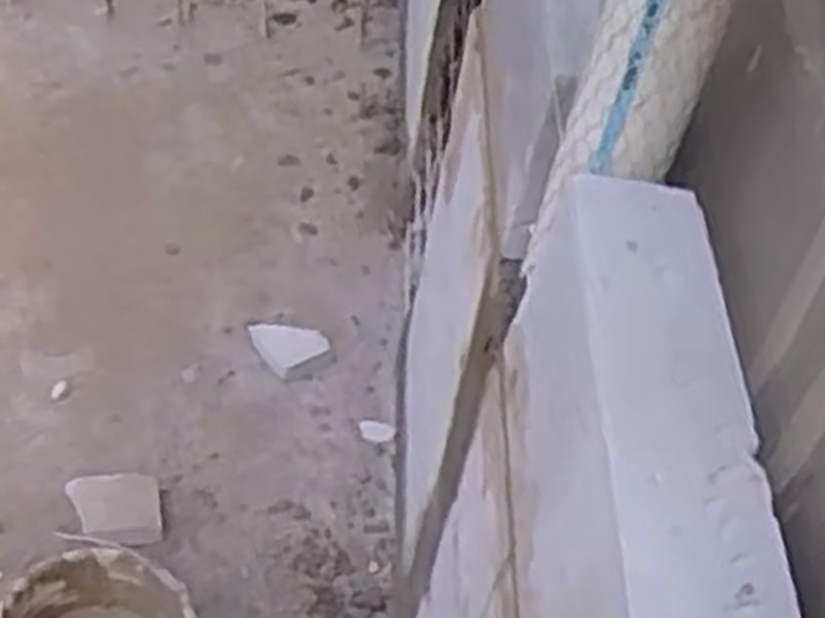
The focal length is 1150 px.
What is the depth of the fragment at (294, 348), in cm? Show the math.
Endpoints: (248, 338), (330, 352)
Physical span ≈ 13.7 cm
Span in pixels = √((330 - 248)² + (352 - 338)²) = 83 px
Depth = focal length × physical span / span in pixels = 1150 × 13.7 / 83 = 189.8 cm
